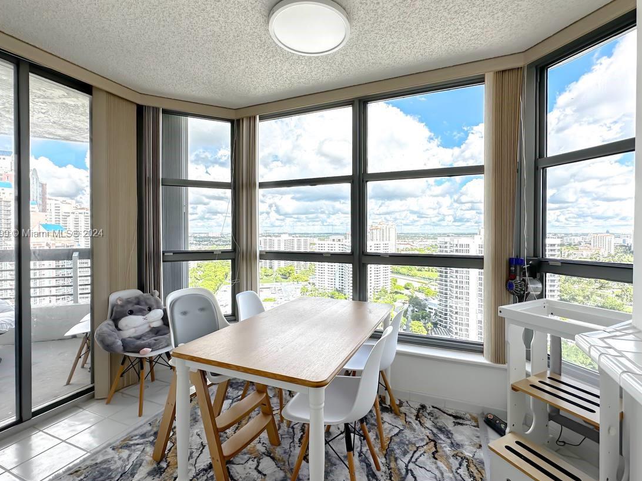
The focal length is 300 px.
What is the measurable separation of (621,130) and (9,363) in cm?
426

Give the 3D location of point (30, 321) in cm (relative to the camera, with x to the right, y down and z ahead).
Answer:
(-212, 59, 232)

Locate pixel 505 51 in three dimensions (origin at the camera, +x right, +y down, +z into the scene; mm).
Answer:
(1369, -1396, 2134)

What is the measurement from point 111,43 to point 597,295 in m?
3.62

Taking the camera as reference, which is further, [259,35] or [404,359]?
[404,359]

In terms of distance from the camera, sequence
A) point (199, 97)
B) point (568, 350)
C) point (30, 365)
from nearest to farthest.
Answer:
1. point (568, 350)
2. point (30, 365)
3. point (199, 97)

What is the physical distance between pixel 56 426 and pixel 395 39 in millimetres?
3659

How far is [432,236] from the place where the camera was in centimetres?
260

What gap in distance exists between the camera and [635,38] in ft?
5.31

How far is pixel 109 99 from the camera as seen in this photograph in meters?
2.73

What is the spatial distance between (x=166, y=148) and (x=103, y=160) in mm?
607

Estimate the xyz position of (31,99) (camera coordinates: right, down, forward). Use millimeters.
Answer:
(-2154, -1058, 2328)

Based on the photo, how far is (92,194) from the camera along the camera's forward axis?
2710 millimetres

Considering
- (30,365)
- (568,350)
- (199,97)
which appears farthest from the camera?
(199,97)

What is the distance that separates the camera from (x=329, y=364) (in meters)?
1.42

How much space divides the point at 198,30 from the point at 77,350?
8.87 ft

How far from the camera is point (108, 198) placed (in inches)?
108

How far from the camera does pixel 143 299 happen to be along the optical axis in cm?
283

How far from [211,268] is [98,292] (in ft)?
3.28

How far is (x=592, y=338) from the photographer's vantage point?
971mm

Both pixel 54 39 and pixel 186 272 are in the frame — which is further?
pixel 186 272

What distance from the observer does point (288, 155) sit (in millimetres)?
3206

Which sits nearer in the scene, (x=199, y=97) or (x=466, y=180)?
(x=466, y=180)
